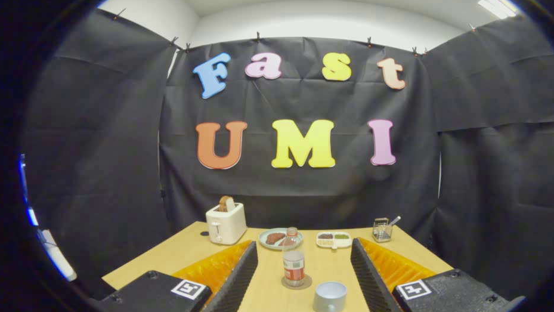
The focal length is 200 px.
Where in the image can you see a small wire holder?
[381, 229]

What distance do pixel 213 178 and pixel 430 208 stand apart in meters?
1.37

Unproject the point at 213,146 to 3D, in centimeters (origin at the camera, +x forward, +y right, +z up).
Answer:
(110.6, -37.5, 6.7)

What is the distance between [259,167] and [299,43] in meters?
0.99

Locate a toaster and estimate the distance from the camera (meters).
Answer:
[226,224], 0.740 meters

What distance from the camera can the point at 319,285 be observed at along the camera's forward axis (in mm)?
348

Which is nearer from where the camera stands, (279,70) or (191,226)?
(191,226)

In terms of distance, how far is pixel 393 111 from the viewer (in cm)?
101.8

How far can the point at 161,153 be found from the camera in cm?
108.9

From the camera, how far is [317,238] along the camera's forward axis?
79.2 centimetres

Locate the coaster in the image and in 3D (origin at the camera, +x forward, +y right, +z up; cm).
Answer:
[297, 284], at (44.9, 4.5, -42.5)

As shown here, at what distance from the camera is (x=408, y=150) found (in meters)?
1.00

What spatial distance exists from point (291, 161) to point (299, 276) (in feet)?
2.30

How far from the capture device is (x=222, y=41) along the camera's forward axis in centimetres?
120.5

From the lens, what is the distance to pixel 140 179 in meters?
0.91

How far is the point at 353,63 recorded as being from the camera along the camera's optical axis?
3.585ft

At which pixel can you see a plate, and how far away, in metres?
[262,241], 0.781 metres

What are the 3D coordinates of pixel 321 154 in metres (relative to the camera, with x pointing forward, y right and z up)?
(1.048, 0.243, 0.013)

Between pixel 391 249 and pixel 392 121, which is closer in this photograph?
pixel 391 249

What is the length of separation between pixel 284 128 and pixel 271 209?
1.687 ft

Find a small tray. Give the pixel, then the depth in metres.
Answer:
[333,240], 0.753 metres

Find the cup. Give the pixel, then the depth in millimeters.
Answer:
(330,297), 299 millimeters

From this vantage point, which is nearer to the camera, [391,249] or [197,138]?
[391,249]
